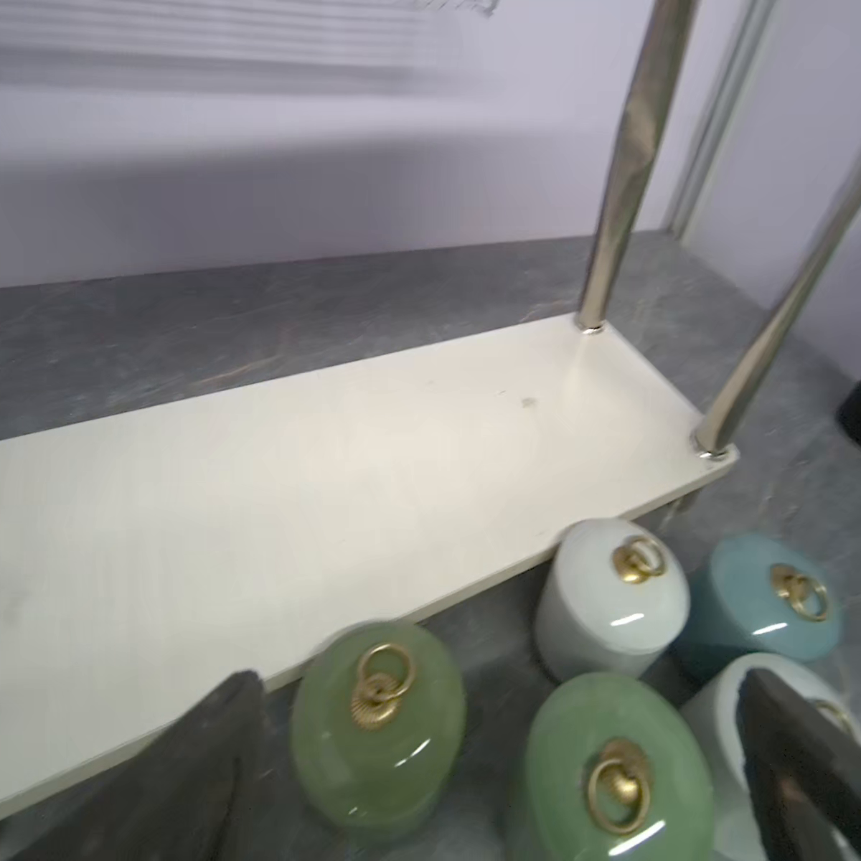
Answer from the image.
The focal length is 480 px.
Relative to the end effector, the white glossy ceramic canister located at (614, 599) falls on the right.
To reach the olive green tea canister located at (379, 697), the hand has to go left.
The approach depth from the fingertips to the white glossy ceramic canister located at (614, 599) is about 0.12 m.
Looking down the gripper's axis, the fingertips are behind the olive green tea canister located at (379, 697) by 0.07 m.
